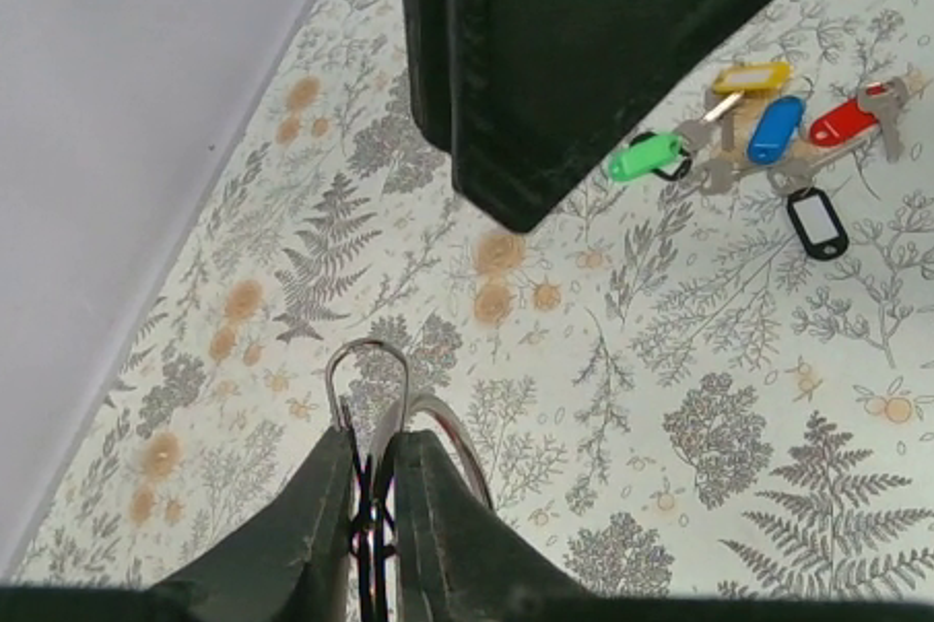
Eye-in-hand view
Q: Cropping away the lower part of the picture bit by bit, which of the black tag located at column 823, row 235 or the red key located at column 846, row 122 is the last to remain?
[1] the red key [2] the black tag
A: 1
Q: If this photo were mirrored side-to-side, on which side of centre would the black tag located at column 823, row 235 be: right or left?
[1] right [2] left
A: 2
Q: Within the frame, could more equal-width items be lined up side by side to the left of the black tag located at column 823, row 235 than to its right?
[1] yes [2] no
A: 1
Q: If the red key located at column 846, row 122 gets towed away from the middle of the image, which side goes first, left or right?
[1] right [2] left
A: 1
